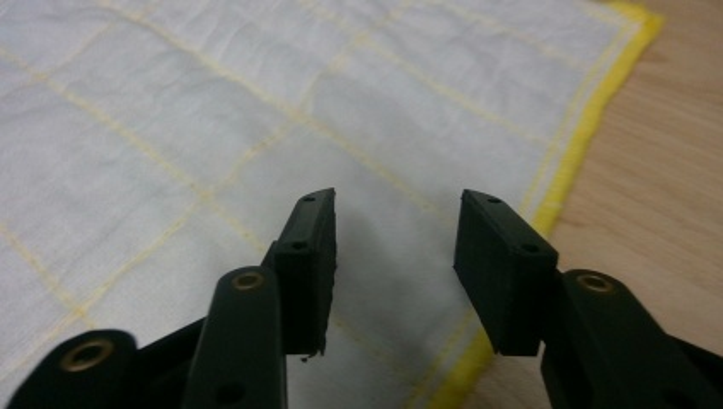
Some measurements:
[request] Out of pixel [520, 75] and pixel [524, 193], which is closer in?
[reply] That would be pixel [524, 193].
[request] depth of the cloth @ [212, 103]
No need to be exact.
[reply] Roughly 15 centimeters.
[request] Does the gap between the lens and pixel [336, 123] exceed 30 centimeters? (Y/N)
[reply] N.
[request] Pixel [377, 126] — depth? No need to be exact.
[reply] Around 14 centimeters.
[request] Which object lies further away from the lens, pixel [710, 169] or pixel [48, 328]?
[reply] Pixel [710, 169], it's more distant.
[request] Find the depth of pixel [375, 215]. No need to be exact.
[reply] It's 12 centimeters away.
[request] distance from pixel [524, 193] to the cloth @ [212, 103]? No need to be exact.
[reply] 12 centimeters or so.
